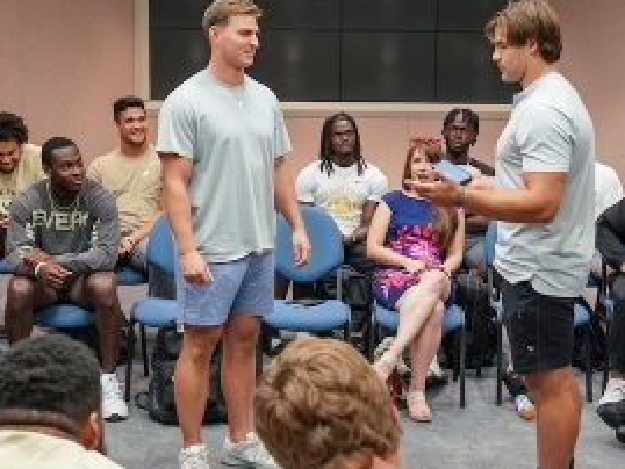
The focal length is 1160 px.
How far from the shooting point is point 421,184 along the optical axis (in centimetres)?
328

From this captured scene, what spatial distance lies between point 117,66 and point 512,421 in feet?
15.0

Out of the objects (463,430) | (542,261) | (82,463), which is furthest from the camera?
(463,430)

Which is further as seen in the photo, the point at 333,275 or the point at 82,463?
the point at 333,275

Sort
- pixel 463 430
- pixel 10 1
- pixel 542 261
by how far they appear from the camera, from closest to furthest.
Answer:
1. pixel 542 261
2. pixel 463 430
3. pixel 10 1

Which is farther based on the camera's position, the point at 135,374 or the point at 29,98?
the point at 29,98

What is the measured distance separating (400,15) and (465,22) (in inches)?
18.4

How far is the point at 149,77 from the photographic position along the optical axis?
8.31 m

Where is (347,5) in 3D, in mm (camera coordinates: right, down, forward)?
(246, -1616, 8216)

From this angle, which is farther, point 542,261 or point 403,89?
point 403,89

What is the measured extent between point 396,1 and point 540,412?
5.17 m

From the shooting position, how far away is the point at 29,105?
8.07 metres

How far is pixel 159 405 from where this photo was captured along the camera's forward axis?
4.77 m

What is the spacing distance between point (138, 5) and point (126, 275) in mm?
3415

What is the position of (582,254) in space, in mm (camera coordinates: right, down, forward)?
(815, 60, 3505)

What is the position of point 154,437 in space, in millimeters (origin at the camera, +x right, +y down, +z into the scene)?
(-626, 806, 4558)

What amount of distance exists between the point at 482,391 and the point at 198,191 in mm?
2007

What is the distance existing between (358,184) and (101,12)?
3.12 m

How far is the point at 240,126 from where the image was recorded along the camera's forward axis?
3.90 m

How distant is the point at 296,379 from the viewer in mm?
1761

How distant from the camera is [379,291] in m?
5.10

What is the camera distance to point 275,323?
189 inches

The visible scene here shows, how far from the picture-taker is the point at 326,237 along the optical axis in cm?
522
